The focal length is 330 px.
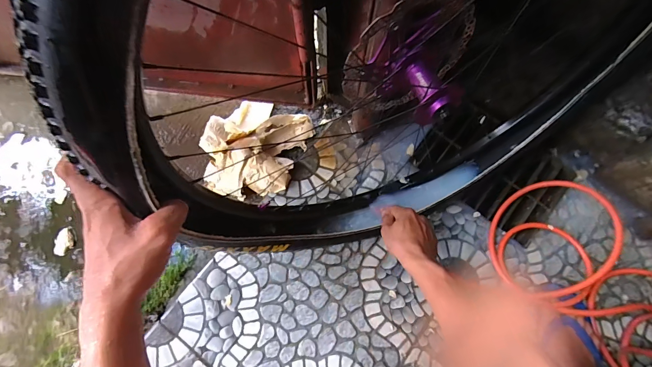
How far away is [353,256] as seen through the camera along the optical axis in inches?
25.85

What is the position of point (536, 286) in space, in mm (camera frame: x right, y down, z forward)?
(407, 200, 642)

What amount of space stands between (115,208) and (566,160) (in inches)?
32.69

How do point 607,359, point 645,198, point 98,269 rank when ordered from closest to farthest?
point 98,269
point 607,359
point 645,198

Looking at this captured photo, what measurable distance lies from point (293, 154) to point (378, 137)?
0.607 feet

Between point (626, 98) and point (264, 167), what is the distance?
0.63 m

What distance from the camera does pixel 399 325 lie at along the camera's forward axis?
628 millimetres

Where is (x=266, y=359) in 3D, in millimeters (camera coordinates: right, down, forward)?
(-107, 318, 602)

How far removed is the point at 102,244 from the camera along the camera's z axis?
269mm

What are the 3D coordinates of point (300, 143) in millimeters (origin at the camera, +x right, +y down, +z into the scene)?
(-56, -87, 726)

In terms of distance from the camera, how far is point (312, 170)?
0.69 meters

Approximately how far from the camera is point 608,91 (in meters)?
0.55

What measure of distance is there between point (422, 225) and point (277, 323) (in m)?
0.32

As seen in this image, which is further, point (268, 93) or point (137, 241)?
point (268, 93)

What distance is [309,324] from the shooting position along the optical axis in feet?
2.04

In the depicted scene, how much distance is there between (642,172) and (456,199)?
334 mm

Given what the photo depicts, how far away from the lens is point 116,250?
272mm

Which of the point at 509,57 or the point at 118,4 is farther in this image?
the point at 509,57

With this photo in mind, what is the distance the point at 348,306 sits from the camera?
633 millimetres

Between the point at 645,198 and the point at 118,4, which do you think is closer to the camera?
the point at 118,4

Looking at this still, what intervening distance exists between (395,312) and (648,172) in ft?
1.76

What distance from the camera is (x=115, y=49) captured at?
18.3 cm

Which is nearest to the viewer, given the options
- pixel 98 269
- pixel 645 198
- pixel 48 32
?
pixel 48 32
